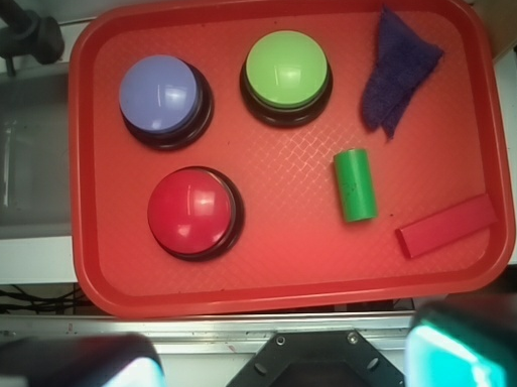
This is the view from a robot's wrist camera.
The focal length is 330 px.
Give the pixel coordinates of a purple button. (160,95)
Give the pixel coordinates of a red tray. (287,289)
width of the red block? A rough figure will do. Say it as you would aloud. Three centimetres.
